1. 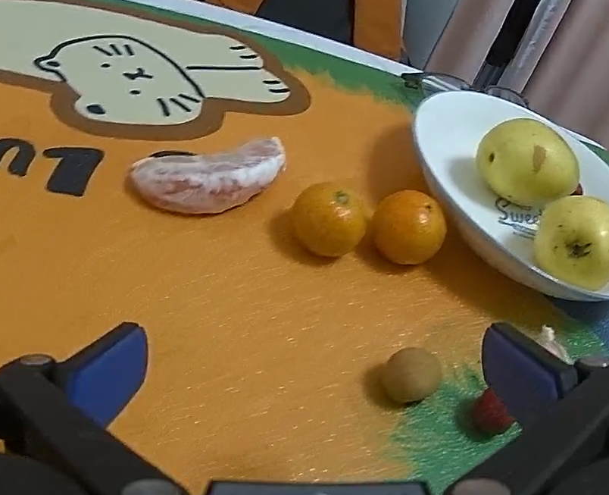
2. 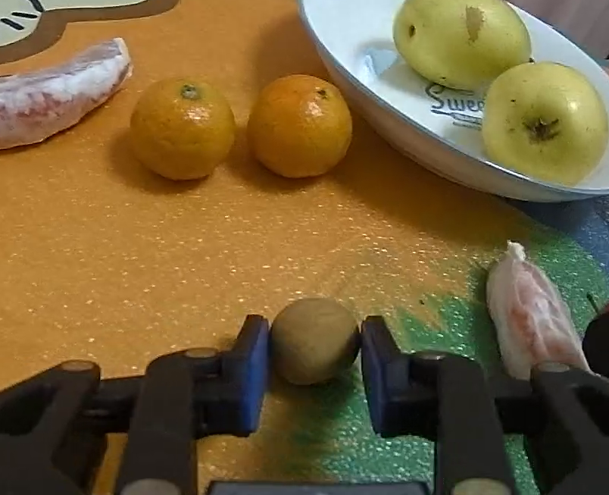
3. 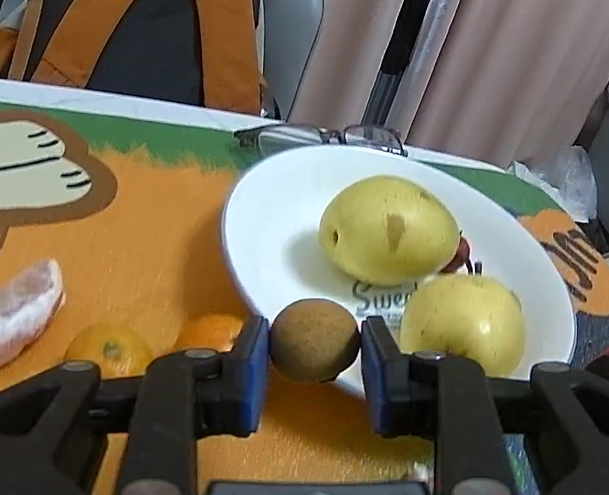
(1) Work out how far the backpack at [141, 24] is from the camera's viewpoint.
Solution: 59.3 cm
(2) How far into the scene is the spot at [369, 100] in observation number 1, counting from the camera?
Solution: 43.7 cm
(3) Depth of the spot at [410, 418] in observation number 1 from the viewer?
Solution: 24.7 cm
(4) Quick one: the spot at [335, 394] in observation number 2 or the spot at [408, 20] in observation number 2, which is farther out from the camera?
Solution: the spot at [408, 20] in observation number 2
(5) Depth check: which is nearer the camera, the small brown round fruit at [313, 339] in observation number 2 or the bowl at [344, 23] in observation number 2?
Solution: the small brown round fruit
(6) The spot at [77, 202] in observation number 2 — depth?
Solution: 19.0 cm
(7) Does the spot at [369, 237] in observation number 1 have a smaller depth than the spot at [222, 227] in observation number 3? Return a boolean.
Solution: false
